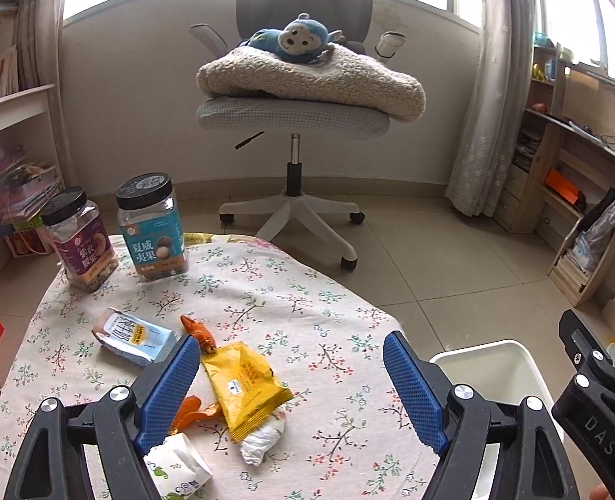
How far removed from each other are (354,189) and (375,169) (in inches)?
6.28

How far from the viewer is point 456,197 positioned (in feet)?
4.172

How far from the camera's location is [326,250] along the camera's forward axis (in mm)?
964

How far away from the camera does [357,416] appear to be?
0.262 m

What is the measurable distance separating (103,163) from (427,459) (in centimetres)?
152.7

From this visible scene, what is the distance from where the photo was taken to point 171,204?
0.370 m

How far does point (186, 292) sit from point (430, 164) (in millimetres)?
1426

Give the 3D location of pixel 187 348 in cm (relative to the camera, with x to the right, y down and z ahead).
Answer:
(-4.8, 4.0, 9.9)

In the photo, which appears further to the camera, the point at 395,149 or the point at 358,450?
the point at 395,149

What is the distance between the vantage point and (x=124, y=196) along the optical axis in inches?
12.99

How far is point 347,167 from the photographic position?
1332 mm

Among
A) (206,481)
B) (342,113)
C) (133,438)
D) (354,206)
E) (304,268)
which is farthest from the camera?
(354,206)

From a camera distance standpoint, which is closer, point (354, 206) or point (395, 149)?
point (354, 206)

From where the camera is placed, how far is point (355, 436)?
24.2 centimetres

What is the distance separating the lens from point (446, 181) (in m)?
1.450

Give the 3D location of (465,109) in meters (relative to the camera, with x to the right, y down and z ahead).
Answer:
(0.886, -0.790, 1.202)

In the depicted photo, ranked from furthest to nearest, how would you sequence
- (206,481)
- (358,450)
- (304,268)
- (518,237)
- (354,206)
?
(518,237)
(354,206)
(304,268)
(358,450)
(206,481)

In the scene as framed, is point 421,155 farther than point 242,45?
Yes

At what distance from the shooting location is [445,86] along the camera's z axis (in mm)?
1123

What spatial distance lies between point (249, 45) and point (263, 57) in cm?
16.2

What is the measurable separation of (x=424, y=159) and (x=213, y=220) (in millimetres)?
1133

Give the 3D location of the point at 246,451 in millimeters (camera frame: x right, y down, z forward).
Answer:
(-55, 191, 205)

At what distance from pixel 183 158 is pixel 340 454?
1274 mm
